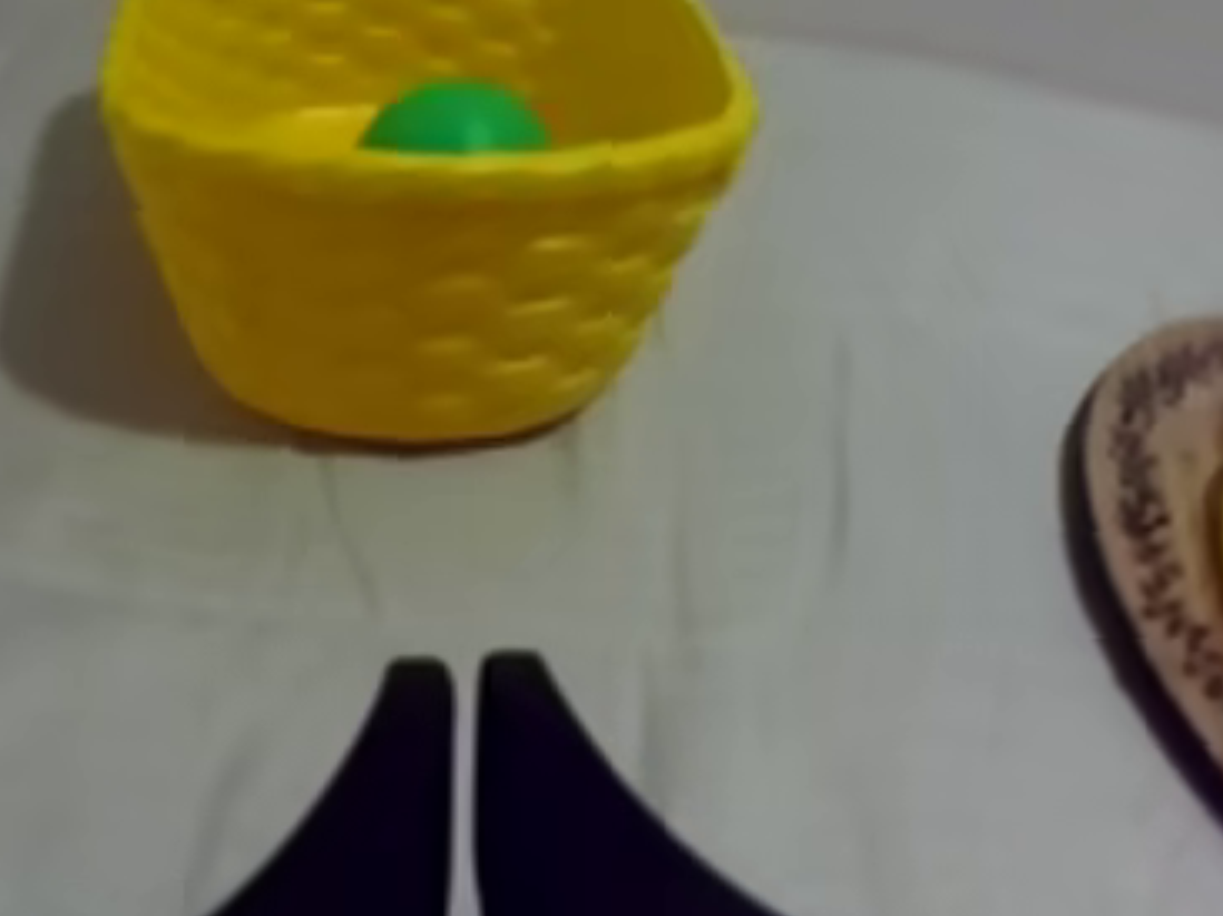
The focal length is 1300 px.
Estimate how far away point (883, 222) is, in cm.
54.8
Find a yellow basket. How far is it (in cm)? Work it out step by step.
Location: (432, 285)
Edge pixels: (115, 152), (746, 152)
Apparent size = 746 - 115 = 631 px
Physical size ≈ 17.6 cm
Distance from the camera = focal length * physical size / apparent size = 1300 * 17.6 / 631 = 36.3 cm
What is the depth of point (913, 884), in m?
0.31
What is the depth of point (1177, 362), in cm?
47.9
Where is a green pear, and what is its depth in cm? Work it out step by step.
Location: (452, 115)
Edge pixels: (375, 117), (536, 117)
Apparent size = 536 - 375 = 161 px
Physical size ≈ 5.6 cm
Distance from the camera = focal length * physical size / apparent size = 1300 * 5.6 / 161 = 45.2 cm
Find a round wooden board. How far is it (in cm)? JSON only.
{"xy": [1201, 690], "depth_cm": 34.9}
